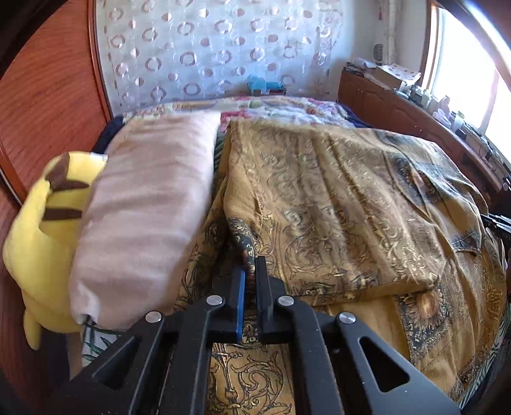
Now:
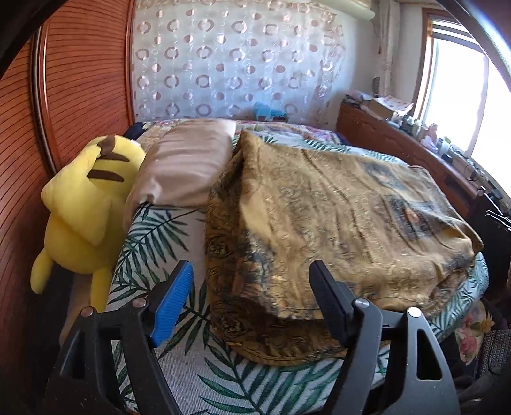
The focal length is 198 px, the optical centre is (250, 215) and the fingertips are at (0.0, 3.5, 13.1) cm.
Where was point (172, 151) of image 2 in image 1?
[112, 202]
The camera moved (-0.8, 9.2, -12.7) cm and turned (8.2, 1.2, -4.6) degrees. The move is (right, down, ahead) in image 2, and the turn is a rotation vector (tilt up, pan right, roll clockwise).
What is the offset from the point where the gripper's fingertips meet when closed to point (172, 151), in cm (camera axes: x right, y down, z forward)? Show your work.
Match in image 1: (112, 202)
Lens distortion: too large to triangulate
Depth by eye ~ 26.5 cm
Right of the camera ~ -11.5 cm
Down from the camera ~ -9.4 cm
Offset = (right, down, depth) - fingertips = (-11.5, -9.4, 26.5) - (0.0, 3.5, 13.1) = (-11.5, -12.9, 13.4) cm
If I closed now, would that point be between the fingertips? no
